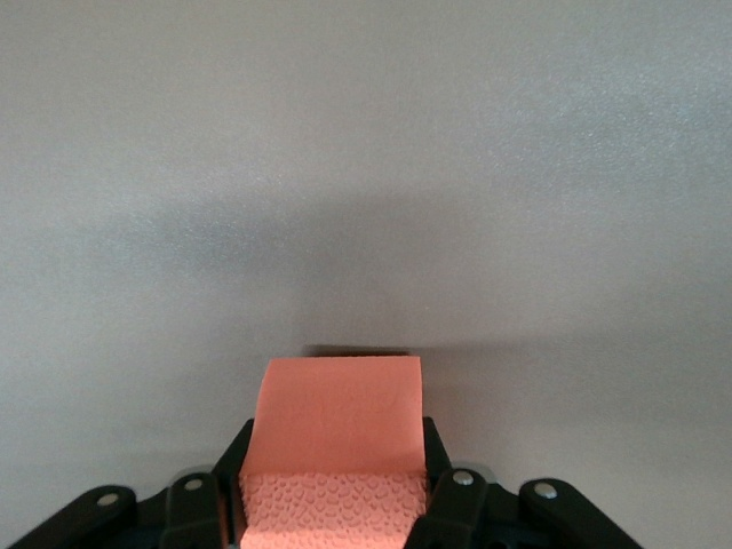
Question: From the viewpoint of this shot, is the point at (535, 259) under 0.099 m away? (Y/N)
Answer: N

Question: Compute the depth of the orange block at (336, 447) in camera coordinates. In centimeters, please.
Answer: approximately 12.7 cm

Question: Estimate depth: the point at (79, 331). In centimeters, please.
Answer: approximately 20.8 cm

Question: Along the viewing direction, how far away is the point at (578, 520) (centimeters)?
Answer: approximately 9.5 cm

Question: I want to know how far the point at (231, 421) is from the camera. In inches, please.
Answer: approximately 8.1 in

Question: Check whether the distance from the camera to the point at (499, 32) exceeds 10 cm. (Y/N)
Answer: Y

